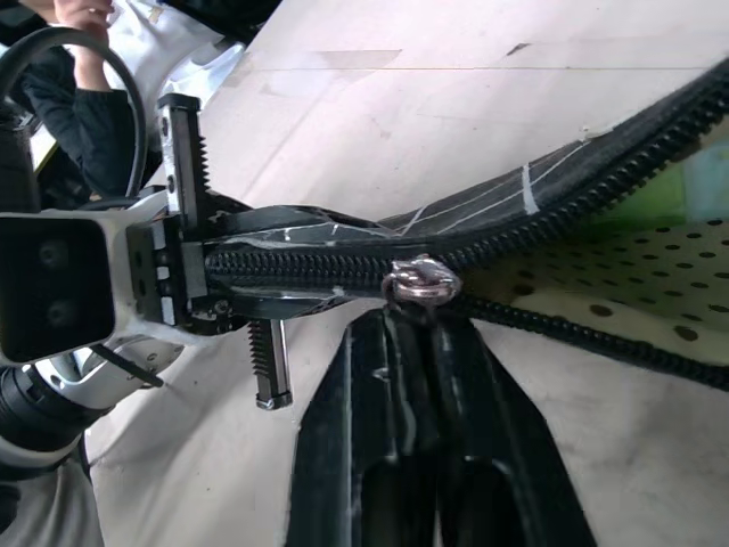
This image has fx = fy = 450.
If I'm looking through this camera, how far away is the silver slider at (420, 279)?
Estimated at 77 mm.
Give me the depth of the spot at pixel (197, 368).
313 mm or so.
How far from the camera would you say the spot at pixel (423, 295) is?
About 77 mm from the camera.
